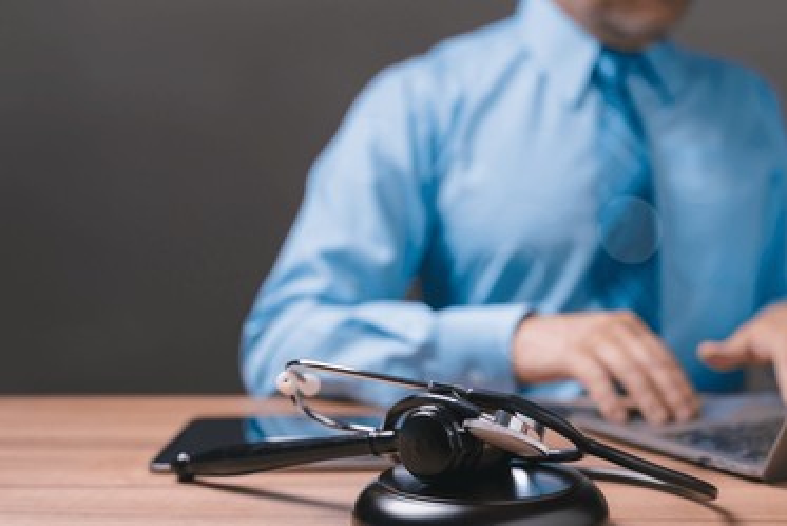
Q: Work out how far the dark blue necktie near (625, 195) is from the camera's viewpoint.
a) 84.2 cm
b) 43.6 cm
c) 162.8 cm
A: c
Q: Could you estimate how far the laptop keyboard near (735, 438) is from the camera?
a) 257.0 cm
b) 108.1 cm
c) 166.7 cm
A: b
